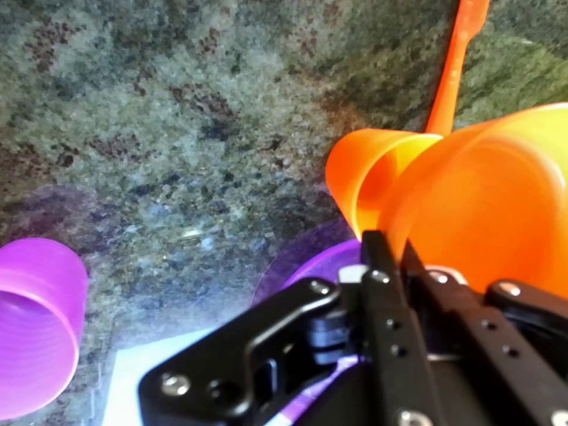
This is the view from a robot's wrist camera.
- Pixel (215, 216) or pixel (199, 29), which one's closer? Answer in a sentence.
- Pretty sure it's pixel (199, 29).
- Q: distance between pixel (199, 29) and pixel (236, 52)? Answer in a sentence.
- I get 2.5 cm.
- Give me the range from the camera to pixel (320, 49). Tell me briefly.
- 28.2 cm from the camera.
- Find the distance between pixel (500, 95) and the camera. Answer in a sentence.
- The camera is 32.1 cm from pixel (500, 95).
- please estimate depth for pixel (236, 52)
Tell me briefly.
- Maybe 27.2 cm.
